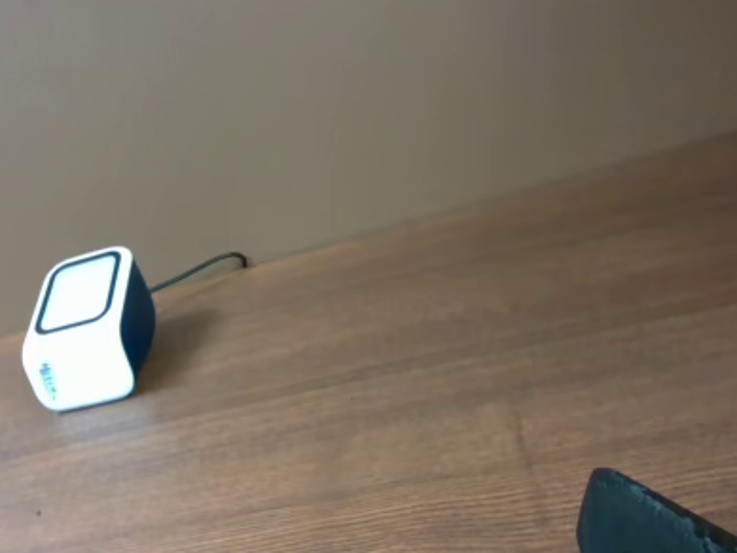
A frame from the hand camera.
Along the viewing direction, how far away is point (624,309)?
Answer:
0.426 meters
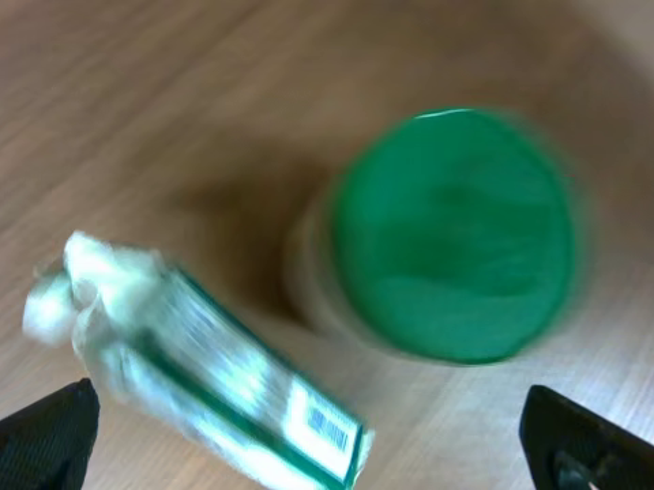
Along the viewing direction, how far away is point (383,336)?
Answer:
0.106 meters
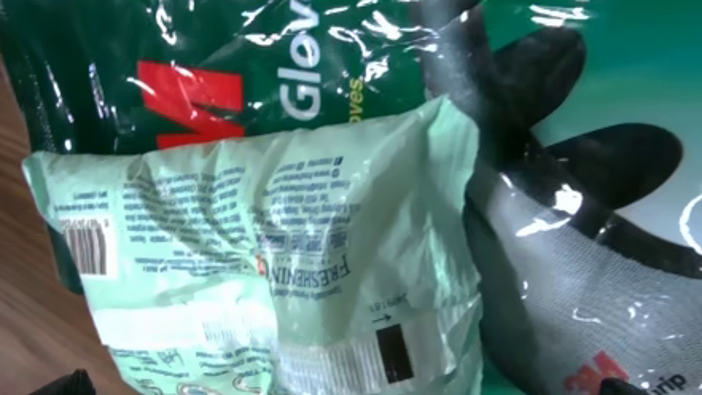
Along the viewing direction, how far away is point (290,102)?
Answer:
0.114 meters
